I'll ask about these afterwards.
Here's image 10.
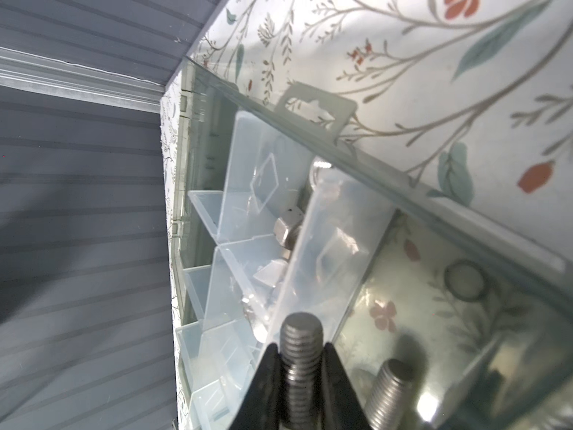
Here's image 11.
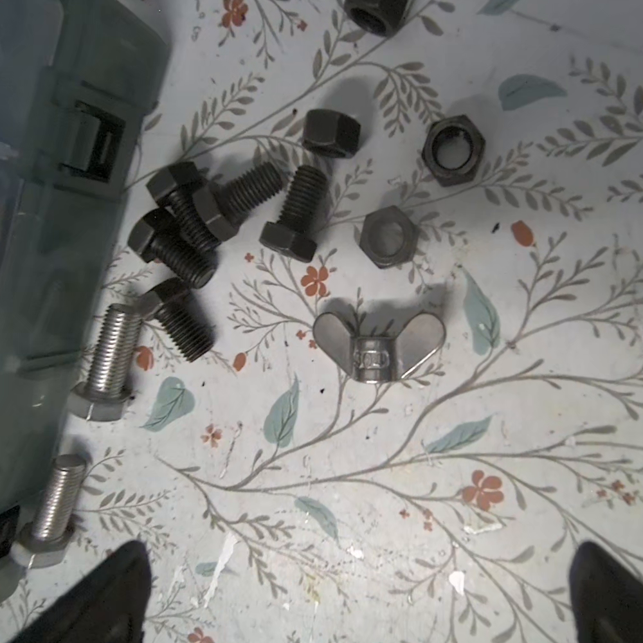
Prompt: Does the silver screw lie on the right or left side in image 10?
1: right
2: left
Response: 1

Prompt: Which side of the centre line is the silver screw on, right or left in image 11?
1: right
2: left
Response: 2

